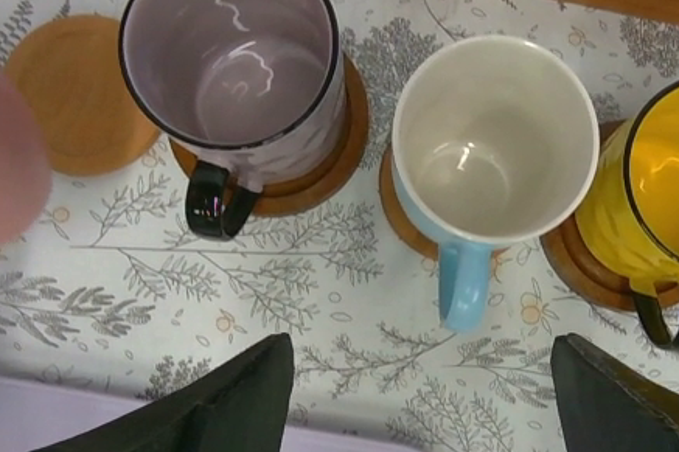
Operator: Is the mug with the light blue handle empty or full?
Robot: Empty
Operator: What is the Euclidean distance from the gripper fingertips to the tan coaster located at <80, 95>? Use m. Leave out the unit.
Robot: 0.284
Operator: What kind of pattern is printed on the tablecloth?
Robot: Leafy sprigs and small flowers
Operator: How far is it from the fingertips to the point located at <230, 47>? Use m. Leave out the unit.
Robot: 0.237
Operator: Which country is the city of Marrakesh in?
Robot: Morocco
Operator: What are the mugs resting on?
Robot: Round wooden coasters on a patterned cloth
